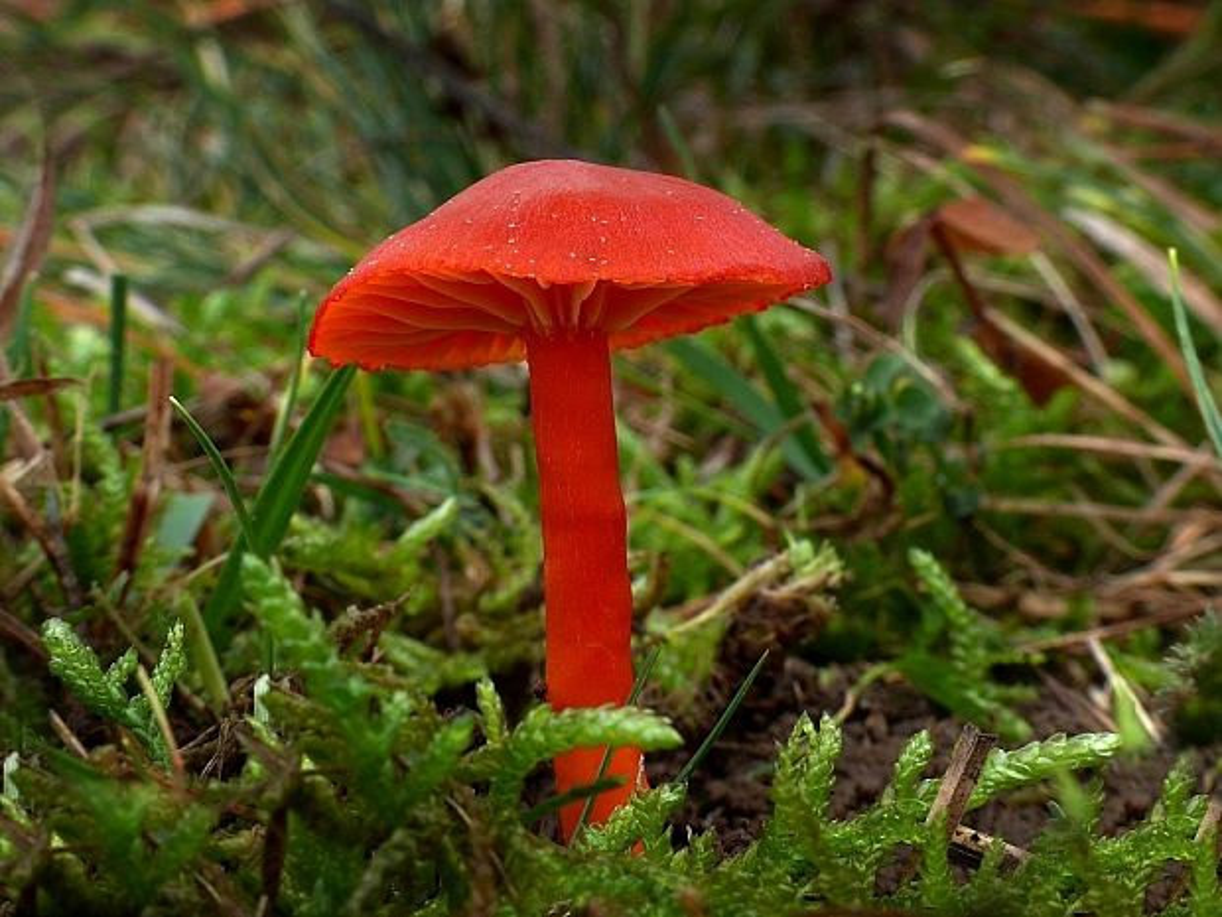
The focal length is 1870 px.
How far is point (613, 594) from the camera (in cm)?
16.0
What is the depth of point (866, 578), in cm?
20.1
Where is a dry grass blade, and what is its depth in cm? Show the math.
Location: (1112, 448)
Opposite edges: (998, 444), (1217, 458)
Apparent size = √((1217 − 998)² + (458 − 444)²) = 219 px
Actual size ≈ 2.5 cm
Depth = focal length × actual size / apparent size = 1870 × 2.5 / 219 = 21.3 cm
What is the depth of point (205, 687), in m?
0.17
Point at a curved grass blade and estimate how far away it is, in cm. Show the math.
Location: (276, 499)
Opposite edges: (209, 632), (347, 367)
Apparent size = √((347 − 209)² + (632 − 367)²) = 299 px
Actual size ≈ 2.7 cm
Depth = focal length × actual size / apparent size = 1870 × 2.7 / 299 = 16.9 cm
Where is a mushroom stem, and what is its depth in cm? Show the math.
Location: (582, 549)
Opposite edges: (570, 332), (598, 821)
Apparent size = √((598 − 570)² + (821 − 332)²) = 490 px
Actual size ≈ 4.2 cm
Depth = focal length × actual size / apparent size = 1870 × 4.2 / 490 = 16.0 cm
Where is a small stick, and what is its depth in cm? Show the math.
Location: (956, 785)
Opposite edges: (901, 882), (982, 732)
Apparent size = √((982 − 901)² + (882 − 732)²) = 170 px
Actual size ≈ 1.4 cm
Depth = focal length × actual size / apparent size = 1870 × 1.4 / 170 = 15.4 cm
